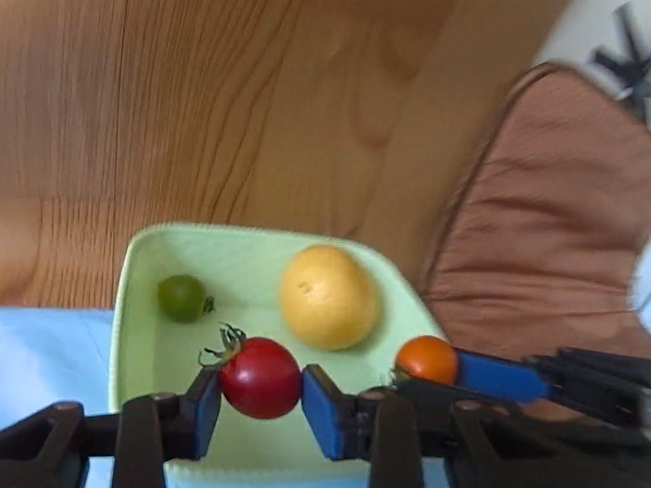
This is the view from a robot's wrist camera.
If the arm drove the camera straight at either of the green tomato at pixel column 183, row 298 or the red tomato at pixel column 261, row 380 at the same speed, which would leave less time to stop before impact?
The red tomato
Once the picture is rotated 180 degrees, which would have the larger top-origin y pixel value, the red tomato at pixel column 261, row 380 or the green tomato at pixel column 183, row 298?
The green tomato
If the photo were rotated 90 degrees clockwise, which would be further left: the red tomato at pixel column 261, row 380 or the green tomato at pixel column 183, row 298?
The red tomato
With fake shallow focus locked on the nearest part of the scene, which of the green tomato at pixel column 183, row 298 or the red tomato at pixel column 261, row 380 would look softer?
The green tomato
